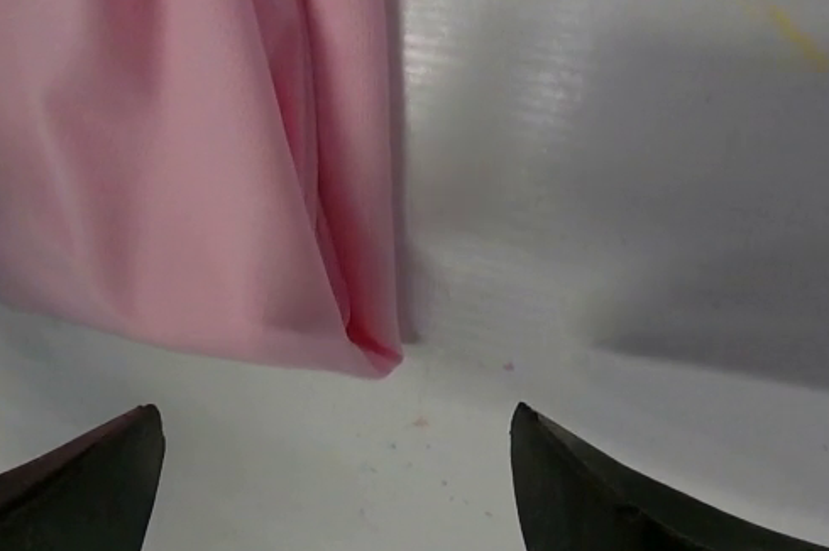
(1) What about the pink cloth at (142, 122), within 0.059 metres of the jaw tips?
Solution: No
